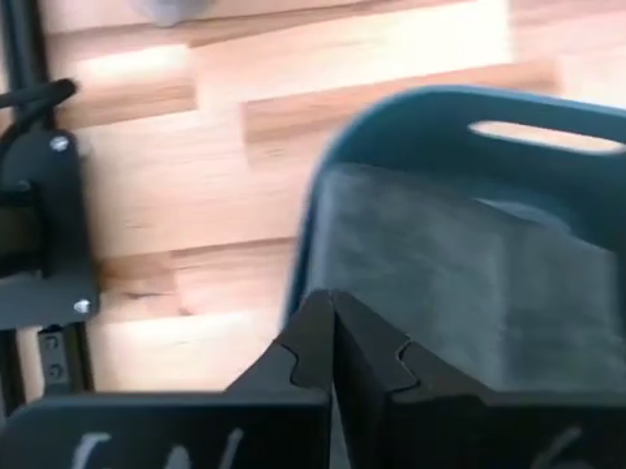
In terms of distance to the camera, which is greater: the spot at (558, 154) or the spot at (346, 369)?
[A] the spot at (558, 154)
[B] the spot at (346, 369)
A
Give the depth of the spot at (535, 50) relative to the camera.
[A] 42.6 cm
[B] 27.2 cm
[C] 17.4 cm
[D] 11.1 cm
B
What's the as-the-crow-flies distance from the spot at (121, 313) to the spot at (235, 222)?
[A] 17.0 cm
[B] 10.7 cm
B
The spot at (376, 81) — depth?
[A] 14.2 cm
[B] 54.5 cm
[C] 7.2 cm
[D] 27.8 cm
D
